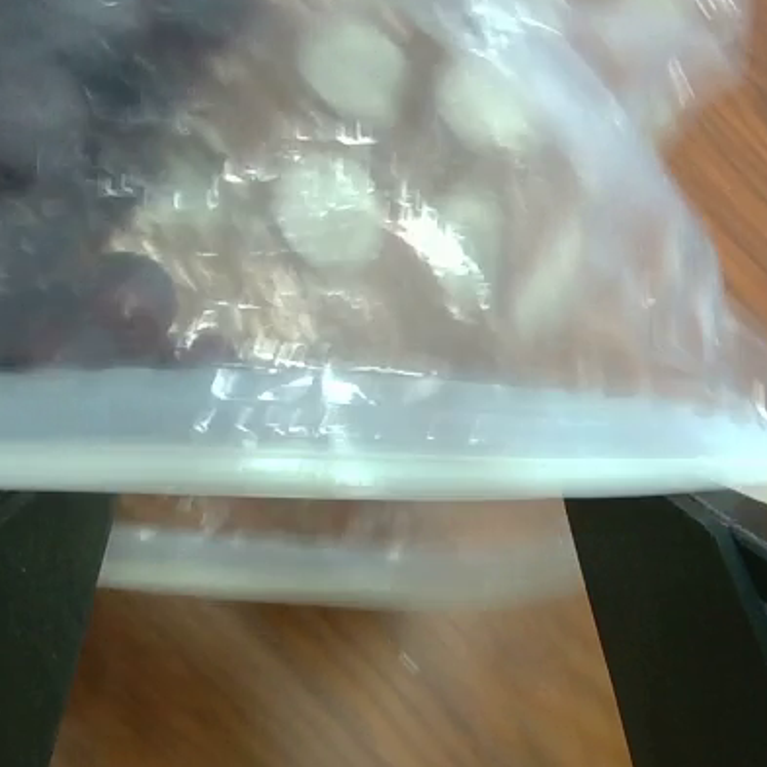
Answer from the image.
Tell me how much farther the gripper must advance to line up with the bag @ (168, 184). I need it in inches.
2.5 inches forward.

left or right of the gripper, the bag @ (168, 184)?
Easy: left.

